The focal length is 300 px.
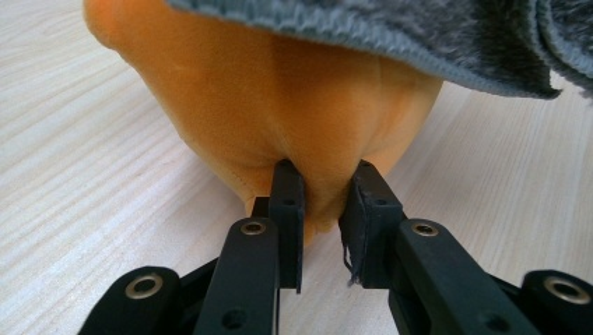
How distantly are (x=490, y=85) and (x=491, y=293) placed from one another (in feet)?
0.222

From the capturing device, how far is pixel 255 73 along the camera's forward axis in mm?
90

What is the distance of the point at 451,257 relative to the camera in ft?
0.199

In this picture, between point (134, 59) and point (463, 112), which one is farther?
point (463, 112)

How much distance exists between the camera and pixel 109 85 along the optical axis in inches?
7.00

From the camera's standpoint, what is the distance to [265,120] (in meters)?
0.100

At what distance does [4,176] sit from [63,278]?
61mm

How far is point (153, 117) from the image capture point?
0.169 metres

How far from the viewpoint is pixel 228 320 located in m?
0.049

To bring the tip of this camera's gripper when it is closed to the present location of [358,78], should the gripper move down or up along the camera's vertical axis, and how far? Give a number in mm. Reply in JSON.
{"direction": "up", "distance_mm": 33}

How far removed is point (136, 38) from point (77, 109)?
0.120 metres

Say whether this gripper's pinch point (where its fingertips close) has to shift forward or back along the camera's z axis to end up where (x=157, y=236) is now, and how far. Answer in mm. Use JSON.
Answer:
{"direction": "forward", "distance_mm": 18}

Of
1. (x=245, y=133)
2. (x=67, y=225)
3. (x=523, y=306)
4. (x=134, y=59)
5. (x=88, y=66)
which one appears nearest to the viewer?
(x=523, y=306)

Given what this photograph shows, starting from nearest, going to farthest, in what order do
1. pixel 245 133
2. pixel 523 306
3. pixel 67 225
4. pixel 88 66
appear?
pixel 523 306, pixel 245 133, pixel 67 225, pixel 88 66

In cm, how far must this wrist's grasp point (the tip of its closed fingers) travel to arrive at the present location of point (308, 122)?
3.0

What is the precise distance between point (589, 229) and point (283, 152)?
0.602 ft

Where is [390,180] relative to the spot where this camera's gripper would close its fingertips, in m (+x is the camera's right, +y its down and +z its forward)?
(0.043, 0.000, 0.054)

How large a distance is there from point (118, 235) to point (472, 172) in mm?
189

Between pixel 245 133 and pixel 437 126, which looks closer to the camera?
pixel 245 133

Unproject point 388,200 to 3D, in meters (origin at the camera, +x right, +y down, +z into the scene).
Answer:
(0.023, 0.008, 0.076)

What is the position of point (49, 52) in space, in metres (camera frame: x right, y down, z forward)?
(-0.153, -0.072, 0.187)

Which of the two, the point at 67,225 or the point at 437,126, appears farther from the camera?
the point at 437,126

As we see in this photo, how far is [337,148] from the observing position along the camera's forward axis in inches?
3.30

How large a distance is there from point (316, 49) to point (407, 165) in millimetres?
123

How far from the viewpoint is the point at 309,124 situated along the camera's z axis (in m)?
0.095

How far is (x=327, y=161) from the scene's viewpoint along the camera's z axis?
8.6 cm

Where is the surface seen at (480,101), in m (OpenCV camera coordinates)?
(0.133, -0.048, 0.218)
